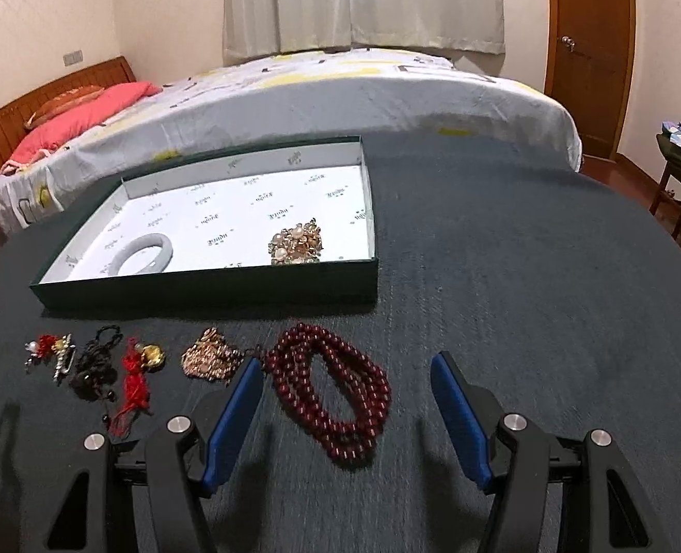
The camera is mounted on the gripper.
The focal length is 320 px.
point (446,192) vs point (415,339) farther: Point (446,192)
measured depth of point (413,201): 276 mm
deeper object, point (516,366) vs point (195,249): Point (195,249)
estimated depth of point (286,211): 282 mm
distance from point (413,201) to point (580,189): 222 mm
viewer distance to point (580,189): 287 mm
